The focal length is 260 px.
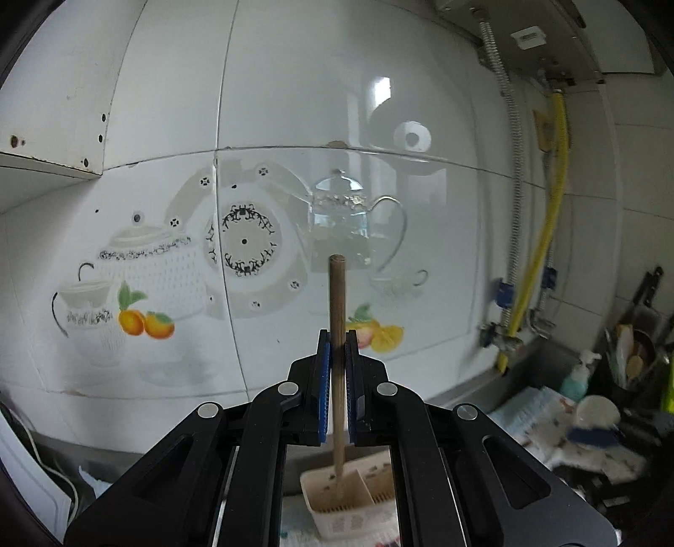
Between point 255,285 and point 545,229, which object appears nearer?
point 255,285

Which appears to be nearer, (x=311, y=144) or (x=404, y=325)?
(x=311, y=144)

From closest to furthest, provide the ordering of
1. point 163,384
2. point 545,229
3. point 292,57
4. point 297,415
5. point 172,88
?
1. point 297,415
2. point 172,88
3. point 292,57
4. point 163,384
5. point 545,229

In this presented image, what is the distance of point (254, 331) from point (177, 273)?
0.10 m

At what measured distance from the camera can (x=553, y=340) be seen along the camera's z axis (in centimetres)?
46.5

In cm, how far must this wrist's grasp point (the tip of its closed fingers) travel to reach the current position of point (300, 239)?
13.9

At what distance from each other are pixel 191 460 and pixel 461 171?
1.226 ft

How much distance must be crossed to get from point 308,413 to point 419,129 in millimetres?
309

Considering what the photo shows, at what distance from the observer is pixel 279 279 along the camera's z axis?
24.7 cm

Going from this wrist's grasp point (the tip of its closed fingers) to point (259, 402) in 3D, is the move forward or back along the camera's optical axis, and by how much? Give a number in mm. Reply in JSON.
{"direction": "back", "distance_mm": 59}

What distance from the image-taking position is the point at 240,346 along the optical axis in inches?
9.69

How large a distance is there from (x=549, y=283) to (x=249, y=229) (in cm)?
50.4

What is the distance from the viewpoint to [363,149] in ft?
0.82

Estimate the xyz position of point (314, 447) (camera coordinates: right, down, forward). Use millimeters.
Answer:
(-35, 238, 293)

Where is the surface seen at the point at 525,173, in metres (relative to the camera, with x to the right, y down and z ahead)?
(0.339, -0.181, 0.360)

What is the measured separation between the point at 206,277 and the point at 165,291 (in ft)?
0.15

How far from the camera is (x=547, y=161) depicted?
381 mm

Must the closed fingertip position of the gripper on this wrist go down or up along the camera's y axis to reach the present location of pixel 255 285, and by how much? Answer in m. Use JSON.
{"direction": "up", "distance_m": 0.022}

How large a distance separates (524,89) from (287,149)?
0.52 m

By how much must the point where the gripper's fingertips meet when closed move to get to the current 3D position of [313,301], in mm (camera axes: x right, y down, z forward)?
(-27, -5, 135)

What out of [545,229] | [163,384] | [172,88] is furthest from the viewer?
[545,229]

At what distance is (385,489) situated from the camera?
270 mm

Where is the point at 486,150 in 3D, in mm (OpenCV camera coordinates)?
(221, -182, 314)

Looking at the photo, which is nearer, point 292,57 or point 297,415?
point 297,415

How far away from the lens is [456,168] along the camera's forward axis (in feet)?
0.98

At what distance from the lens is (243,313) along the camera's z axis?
9.49 inches

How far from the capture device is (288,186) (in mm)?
231
